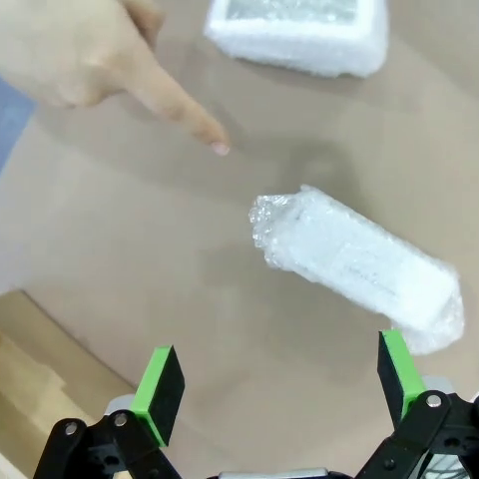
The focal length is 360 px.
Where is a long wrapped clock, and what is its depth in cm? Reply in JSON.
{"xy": [359, 272], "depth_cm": 25.5}
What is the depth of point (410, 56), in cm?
30.3
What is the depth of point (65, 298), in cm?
36.0
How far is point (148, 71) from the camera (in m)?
0.165
